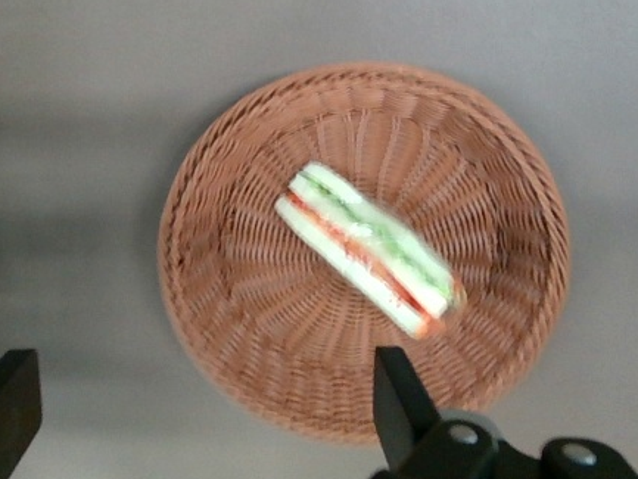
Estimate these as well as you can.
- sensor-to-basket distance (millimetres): 411
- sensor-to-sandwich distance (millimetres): 373
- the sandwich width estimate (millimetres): 54
